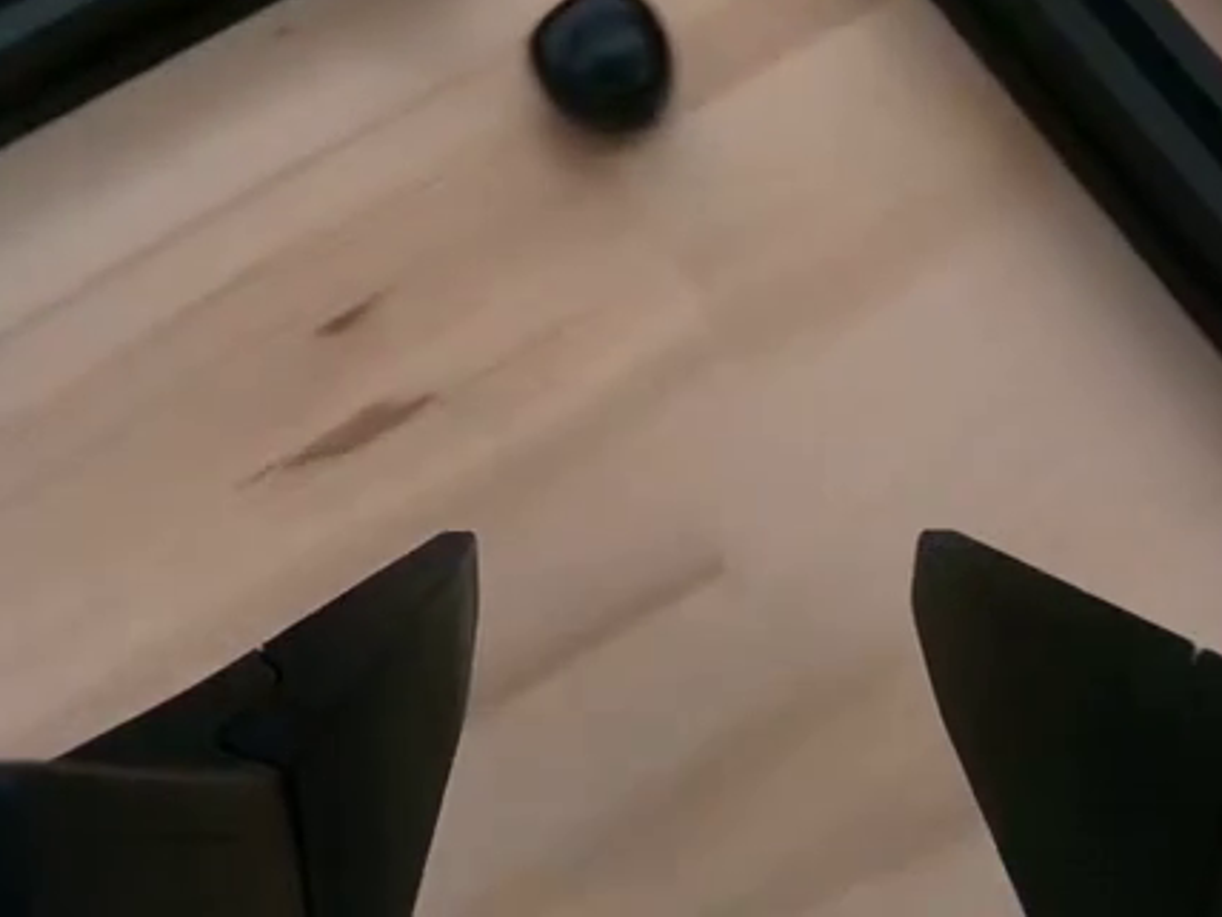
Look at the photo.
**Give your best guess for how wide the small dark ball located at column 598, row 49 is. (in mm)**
24 mm.

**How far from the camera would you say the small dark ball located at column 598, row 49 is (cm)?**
16.2 cm.

